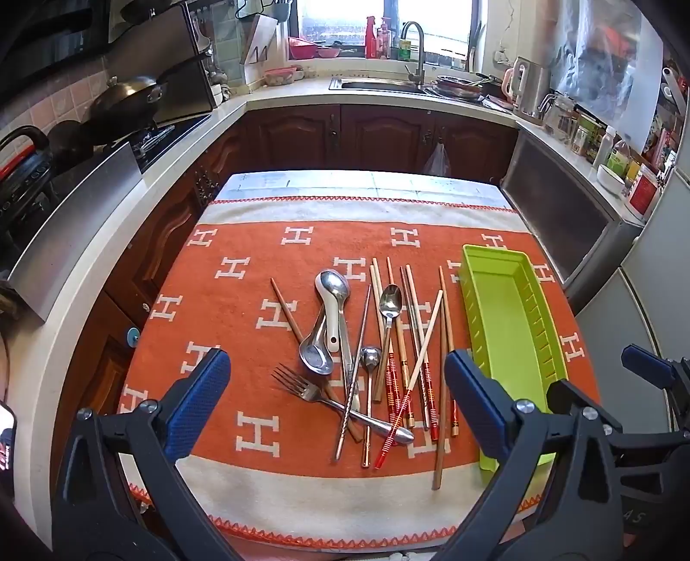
1. How long would a straight line from the orange blanket at pixel x=242, y=311 to the grey cabinet at pixel x=560, y=225 be?
About 36.9 in.
2. Measured from the camera, is the white ceramic spoon at pixel x=332, y=332 farther than the grey cabinet at pixel x=560, y=225? Yes or no?
No.
3. Distance of the fork at pixel x=301, y=388 from the lens?
About 10.4 in.
4. Is the orange blanket at pixel x=242, y=311 or is the point at x=419, y=466 the farther one from the camera?
The orange blanket at pixel x=242, y=311.
5. Find the distance between the empty green plastic tray at pixel x=509, y=327 and the camera.
About 12.0 in.
6. The point at x=525, y=215 is how far from the camera?
About 32.9 in.
